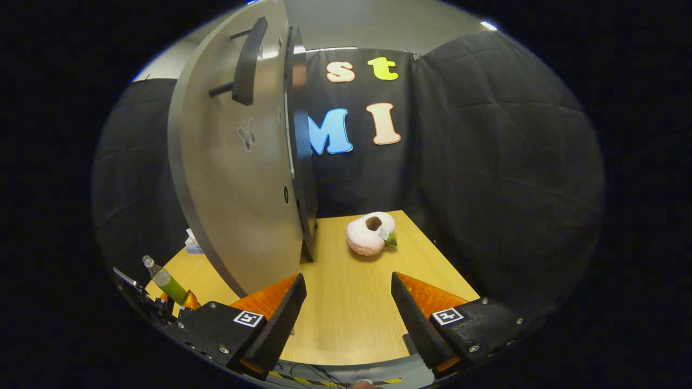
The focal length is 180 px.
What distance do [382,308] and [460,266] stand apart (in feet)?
2.089

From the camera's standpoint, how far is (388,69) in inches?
31.78

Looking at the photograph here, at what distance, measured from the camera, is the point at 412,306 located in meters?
0.086

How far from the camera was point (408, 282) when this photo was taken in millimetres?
121

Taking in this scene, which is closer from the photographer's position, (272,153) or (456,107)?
(272,153)

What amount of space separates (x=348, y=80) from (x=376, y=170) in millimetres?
651

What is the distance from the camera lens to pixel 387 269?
19.41 inches

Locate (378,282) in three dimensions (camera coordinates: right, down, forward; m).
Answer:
(0.090, 0.279, 0.446)

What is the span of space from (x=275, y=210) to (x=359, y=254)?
36.8cm

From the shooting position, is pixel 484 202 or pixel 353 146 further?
pixel 353 146

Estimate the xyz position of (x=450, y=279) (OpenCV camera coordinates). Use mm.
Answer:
(315, 280, 407)

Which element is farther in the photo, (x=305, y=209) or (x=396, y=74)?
(x=396, y=74)

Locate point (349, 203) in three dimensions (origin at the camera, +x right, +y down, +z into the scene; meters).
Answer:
(0.011, 0.032, 0.926)

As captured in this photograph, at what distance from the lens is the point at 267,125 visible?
237 millimetres

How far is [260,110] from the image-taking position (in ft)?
0.660

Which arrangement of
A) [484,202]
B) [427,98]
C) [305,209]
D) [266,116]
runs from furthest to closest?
[427,98] > [484,202] > [305,209] > [266,116]

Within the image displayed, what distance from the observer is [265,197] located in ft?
0.746

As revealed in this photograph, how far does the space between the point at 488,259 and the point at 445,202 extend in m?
0.413

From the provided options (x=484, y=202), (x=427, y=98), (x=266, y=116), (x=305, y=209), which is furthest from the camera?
(x=427, y=98)

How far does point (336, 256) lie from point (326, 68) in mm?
1168

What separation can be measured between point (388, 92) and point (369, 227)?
2.957ft

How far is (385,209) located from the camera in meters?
0.975

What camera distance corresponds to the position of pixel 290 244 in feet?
1.065
